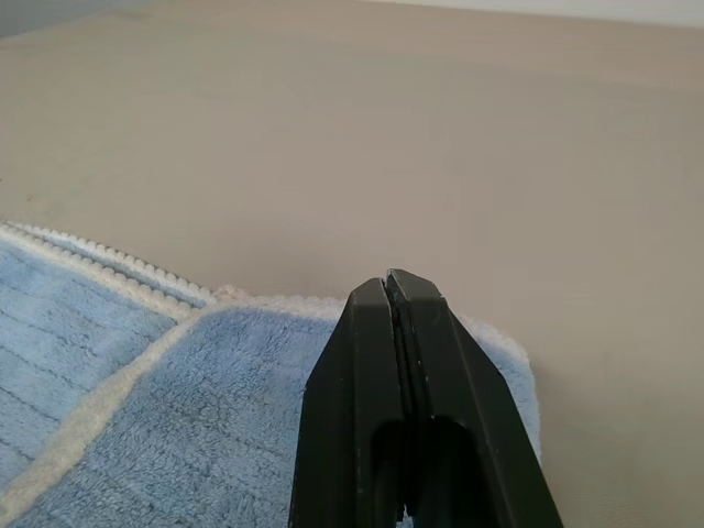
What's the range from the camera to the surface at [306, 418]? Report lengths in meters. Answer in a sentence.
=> The surface at [306, 418] has a depth from the camera of 0.061 meters.
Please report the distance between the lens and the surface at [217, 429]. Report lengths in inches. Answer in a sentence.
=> The surface at [217, 429] has a depth from the camera of 4.3 inches.
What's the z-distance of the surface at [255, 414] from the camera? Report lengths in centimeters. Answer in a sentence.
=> The surface at [255, 414] is at a depth of 11.0 centimeters.
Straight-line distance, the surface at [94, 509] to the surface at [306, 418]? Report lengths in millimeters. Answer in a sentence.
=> The surface at [306, 418] lies at a distance from the surface at [94, 509] of about 75 millimeters.
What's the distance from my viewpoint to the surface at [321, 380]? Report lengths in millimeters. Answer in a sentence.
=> In camera coordinates, the surface at [321, 380] has a depth of 66 millimeters.
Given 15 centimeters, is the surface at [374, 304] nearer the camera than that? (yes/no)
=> Yes.
